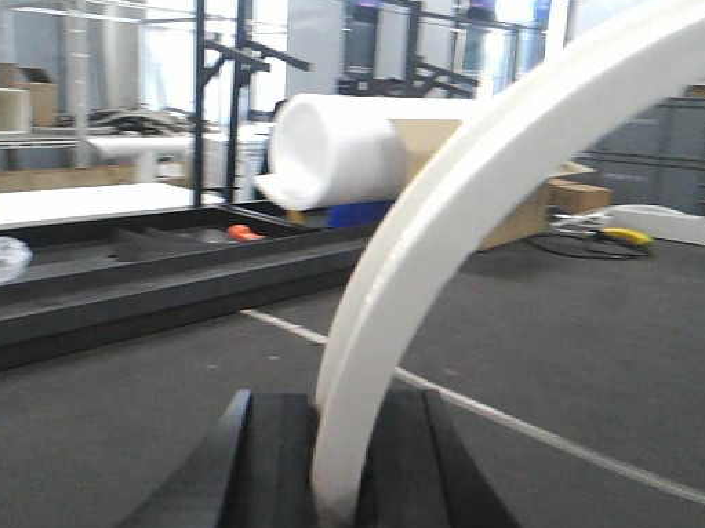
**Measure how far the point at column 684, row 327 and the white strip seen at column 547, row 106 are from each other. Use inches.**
About 52.5 inches

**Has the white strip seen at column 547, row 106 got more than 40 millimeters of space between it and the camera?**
Yes

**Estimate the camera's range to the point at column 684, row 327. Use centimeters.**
About 128.4 centimeters

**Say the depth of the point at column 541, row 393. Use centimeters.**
About 99.2 centimeters

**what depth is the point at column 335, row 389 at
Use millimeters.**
About 96 millimeters

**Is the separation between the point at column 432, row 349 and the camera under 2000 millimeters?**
Yes

